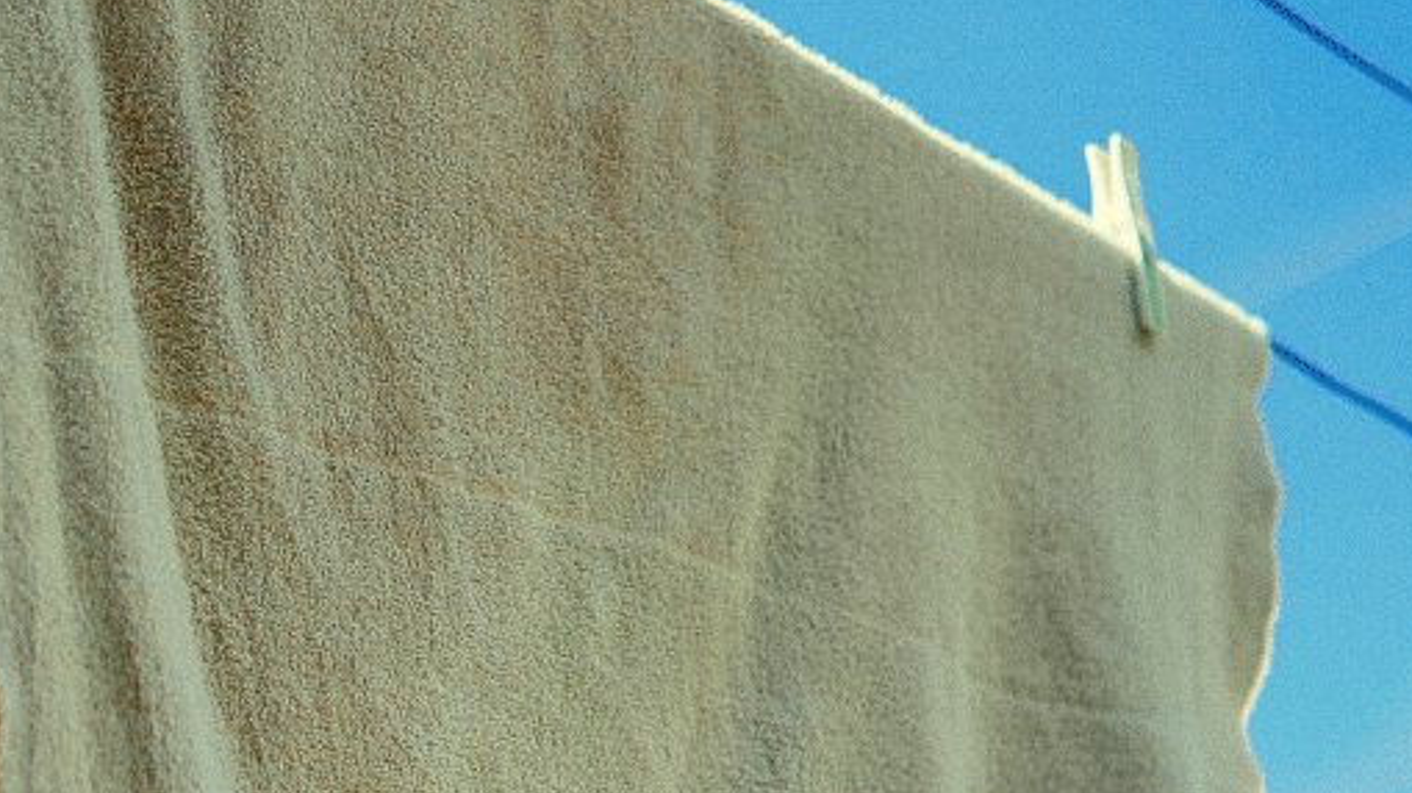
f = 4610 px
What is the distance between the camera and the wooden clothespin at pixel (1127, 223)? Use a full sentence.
The picture puts the wooden clothespin at pixel (1127, 223) at a depth of 1.72 m.
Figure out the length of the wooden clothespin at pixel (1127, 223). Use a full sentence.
Along its longest axis, the wooden clothespin at pixel (1127, 223) measures 0.07 m.
